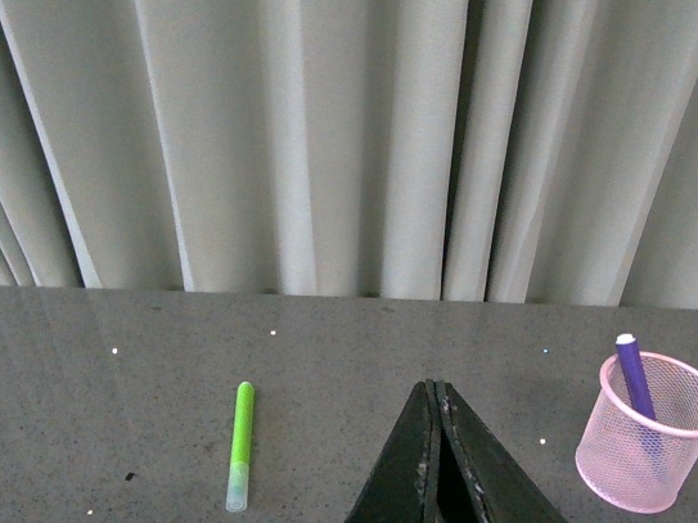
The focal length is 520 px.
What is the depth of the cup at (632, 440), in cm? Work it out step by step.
Actual size ≈ 12.6 cm
Endpoints: (596, 494), (686, 363)
Apparent size = √((686 − 596)² + (494 − 363)²) = 159 px
Distance = focal length × actual size ÷ apparent size = 520 × 12.6 ÷ 159 = 41.2 cm
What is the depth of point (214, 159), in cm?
57.1
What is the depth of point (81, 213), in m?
0.58
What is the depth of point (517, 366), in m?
0.55
